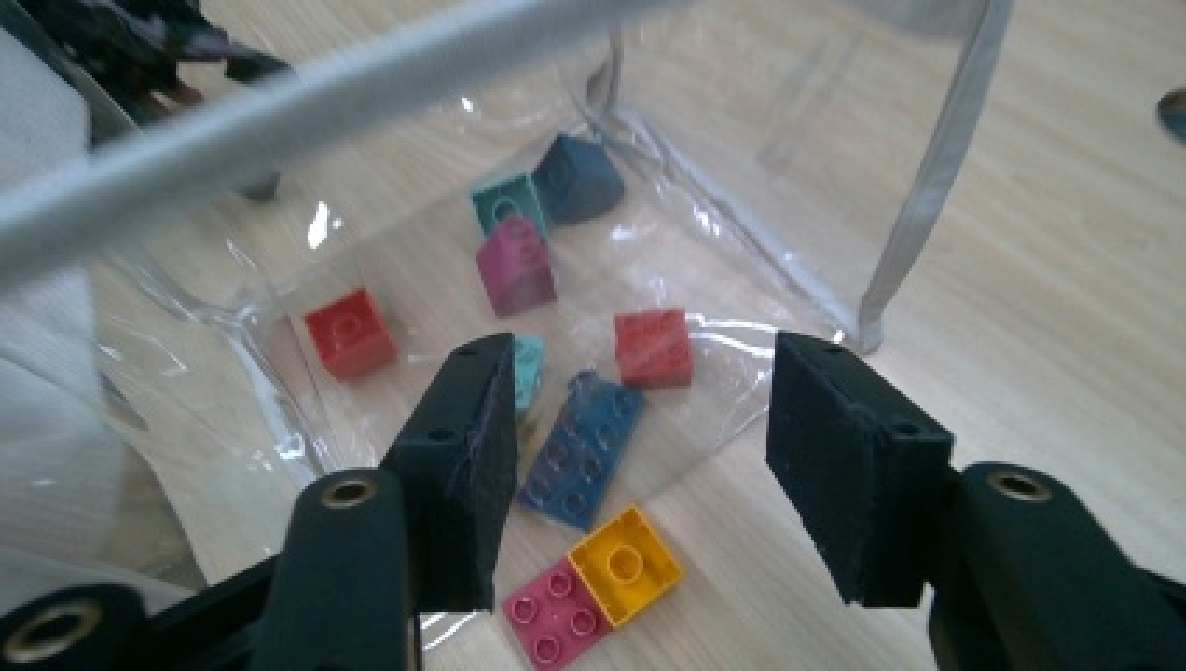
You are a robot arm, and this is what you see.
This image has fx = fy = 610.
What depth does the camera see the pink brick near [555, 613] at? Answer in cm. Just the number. 22.7
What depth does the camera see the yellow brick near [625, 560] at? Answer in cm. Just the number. 22.7
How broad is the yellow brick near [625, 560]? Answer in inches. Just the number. 1.3
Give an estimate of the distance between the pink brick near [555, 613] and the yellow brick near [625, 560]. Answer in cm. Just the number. 3.3
